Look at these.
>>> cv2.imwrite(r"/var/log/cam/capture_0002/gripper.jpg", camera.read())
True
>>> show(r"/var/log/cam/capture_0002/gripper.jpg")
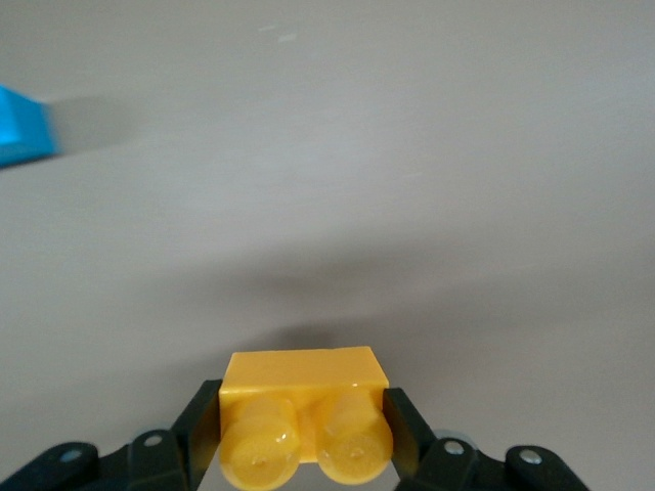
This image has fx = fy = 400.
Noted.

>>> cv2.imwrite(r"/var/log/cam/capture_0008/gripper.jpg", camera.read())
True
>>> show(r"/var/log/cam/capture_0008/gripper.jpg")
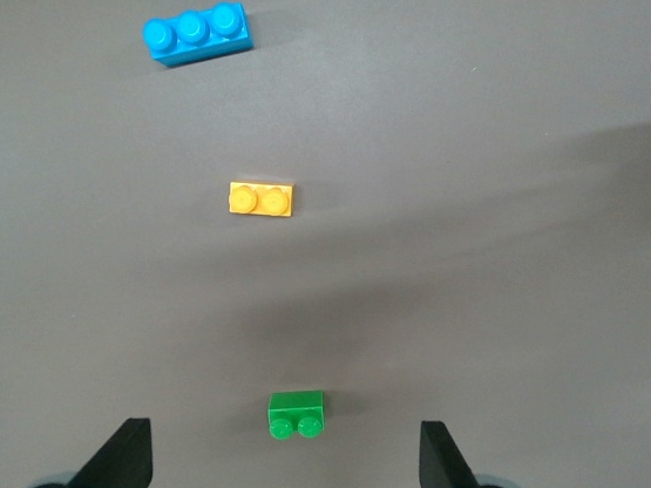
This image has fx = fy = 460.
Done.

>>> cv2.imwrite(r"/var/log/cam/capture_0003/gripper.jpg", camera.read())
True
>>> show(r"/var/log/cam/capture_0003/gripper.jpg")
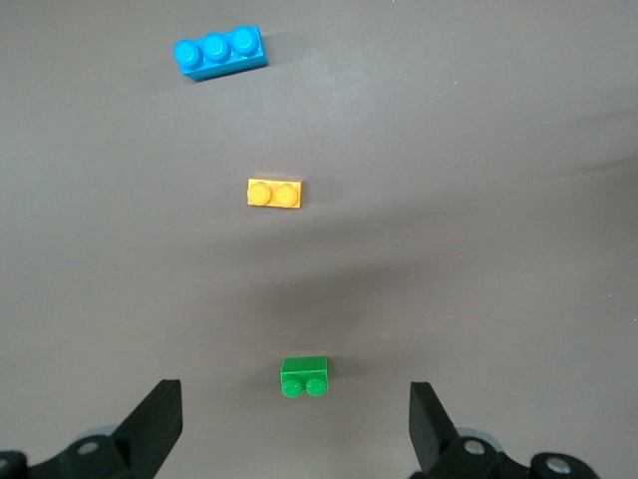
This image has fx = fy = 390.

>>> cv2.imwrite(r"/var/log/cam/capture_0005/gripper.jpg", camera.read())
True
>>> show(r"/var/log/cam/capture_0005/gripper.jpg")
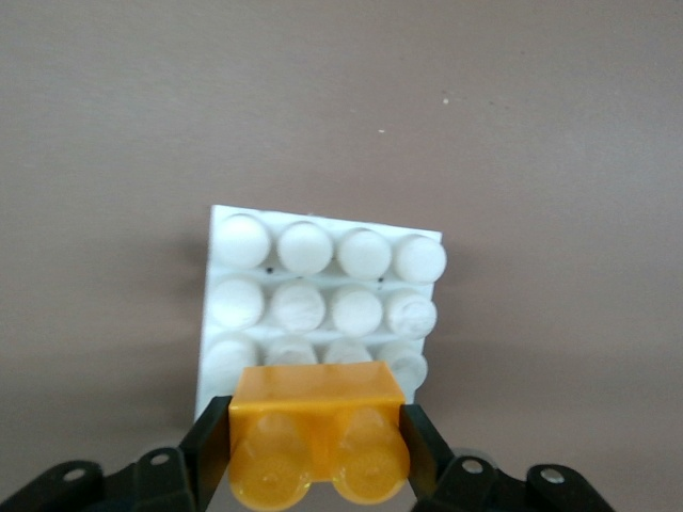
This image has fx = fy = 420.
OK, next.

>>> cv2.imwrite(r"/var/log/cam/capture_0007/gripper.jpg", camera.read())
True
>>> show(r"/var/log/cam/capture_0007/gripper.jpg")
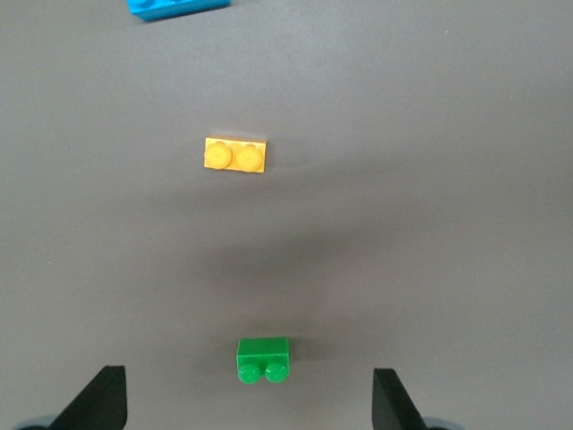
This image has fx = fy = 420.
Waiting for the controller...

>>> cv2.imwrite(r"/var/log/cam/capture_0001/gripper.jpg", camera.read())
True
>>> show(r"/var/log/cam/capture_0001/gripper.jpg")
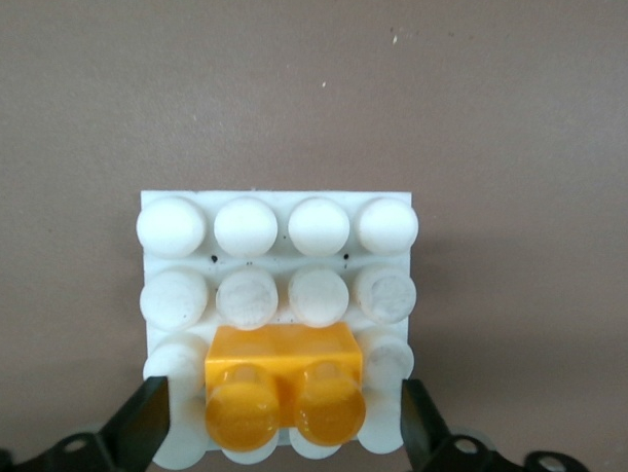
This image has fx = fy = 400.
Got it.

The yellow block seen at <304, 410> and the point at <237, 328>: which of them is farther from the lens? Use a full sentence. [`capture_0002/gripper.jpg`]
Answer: Looking at the yellow block seen at <304, 410> and the point at <237, 328>, the one further back is the point at <237, 328>.
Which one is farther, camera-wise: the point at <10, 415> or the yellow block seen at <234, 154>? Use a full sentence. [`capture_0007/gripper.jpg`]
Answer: Looking at the point at <10, 415> and the yellow block seen at <234, 154>, the one further back is the point at <10, 415>.
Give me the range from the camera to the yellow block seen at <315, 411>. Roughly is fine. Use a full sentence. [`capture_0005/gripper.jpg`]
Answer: The yellow block seen at <315, 411> has a depth from the camera of 14 cm.
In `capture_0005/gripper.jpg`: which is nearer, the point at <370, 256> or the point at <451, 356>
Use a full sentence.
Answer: Comparing how far the point at <370, 256> and the point at <451, 356> are from the camera, the nearer is the point at <370, 256>.
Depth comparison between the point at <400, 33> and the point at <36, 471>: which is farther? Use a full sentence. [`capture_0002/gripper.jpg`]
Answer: Between the point at <400, 33> and the point at <36, 471>, the one lying at greater depth is the point at <400, 33>.
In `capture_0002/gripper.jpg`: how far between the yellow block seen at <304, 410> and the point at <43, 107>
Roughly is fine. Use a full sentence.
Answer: The direct distance between the yellow block seen at <304, 410> and the point at <43, 107> works out to 25 cm.
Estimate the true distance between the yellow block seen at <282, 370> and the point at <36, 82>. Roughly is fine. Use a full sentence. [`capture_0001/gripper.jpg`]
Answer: Going straight from the yellow block seen at <282, 370> to the point at <36, 82> covers 17 cm.
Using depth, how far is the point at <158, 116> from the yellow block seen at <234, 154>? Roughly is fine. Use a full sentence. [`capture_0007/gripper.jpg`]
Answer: distance from the point at <158, 116> to the yellow block seen at <234, 154> is roughly 10 cm
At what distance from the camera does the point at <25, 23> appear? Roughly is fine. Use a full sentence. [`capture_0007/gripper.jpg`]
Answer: The camera sees the point at <25, 23> at a depth of 42 cm.
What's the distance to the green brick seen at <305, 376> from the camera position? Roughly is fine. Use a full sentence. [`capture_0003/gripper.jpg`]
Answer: The camera is separated from the green brick seen at <305, 376> by 51 cm.
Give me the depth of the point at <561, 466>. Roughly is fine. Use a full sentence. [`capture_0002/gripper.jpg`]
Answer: The point at <561, 466> lies at roughly 10 cm from the camera.
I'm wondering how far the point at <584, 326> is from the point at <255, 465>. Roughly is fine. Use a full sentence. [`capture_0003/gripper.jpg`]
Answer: As the crow flies, the point at <255, 465> to the point at <584, 326> is 53 cm.
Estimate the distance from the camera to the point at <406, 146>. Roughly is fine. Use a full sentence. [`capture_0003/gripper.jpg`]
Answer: The camera is separated from the point at <406, 146> by 48 cm.
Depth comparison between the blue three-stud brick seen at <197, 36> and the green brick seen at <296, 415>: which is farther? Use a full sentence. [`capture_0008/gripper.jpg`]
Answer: Between the blue three-stud brick seen at <197, 36> and the green brick seen at <296, 415>, the more distant from the lens is the green brick.
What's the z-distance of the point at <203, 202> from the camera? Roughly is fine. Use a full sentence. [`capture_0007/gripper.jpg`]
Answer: The distance between the lens and the point at <203, 202> is 48 cm.
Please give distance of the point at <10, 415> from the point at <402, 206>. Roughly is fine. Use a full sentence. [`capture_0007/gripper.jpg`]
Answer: Between the point at <10, 415> and the point at <402, 206>, the distance is 59 cm.
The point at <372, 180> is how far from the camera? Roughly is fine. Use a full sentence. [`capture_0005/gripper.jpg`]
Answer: Looking through the camera, the point at <372, 180> is about 23 cm away.
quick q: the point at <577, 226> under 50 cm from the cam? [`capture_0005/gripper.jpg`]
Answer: yes
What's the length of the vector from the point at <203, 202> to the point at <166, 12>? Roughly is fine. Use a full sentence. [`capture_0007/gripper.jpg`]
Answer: The distance separating the point at <203, 202> and the point at <166, 12> is roughly 20 cm.
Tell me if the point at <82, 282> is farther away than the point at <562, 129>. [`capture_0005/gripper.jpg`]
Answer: no
